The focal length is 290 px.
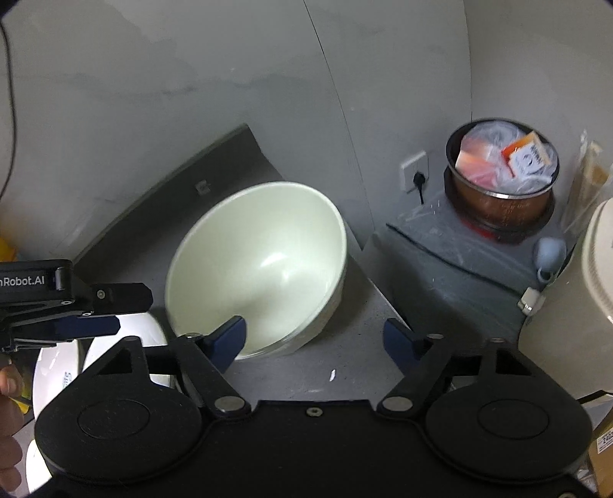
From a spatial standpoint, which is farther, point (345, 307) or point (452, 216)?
point (452, 216)

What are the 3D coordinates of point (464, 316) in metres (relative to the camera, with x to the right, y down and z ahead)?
(0.248, 0.107, 0.410)

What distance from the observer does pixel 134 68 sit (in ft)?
0.861

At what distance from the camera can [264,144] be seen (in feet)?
1.430

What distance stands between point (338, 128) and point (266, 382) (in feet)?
1.427

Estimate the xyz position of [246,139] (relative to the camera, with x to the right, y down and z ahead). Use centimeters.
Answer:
(-10.4, -17.3, 40.3)

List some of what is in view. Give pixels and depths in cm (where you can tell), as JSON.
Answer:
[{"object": "copper pot", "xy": [502, 188], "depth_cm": 37.5}, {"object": "black plug", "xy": [418, 176], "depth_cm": 65.4}, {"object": "cream rice cooker", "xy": [575, 299]}]

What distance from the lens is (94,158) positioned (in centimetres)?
30.9

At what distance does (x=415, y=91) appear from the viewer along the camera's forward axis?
49.3cm

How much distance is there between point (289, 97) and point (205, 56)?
0.151 meters

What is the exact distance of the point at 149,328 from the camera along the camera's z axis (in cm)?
25.0

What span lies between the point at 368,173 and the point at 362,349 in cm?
45.7

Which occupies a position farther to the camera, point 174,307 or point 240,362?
point 240,362

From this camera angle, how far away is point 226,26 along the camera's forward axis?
28.4 cm

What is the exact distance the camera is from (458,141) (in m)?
0.472

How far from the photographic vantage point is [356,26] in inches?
14.00

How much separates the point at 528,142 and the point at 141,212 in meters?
0.668

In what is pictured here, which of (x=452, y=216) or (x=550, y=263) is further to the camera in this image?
(x=452, y=216)
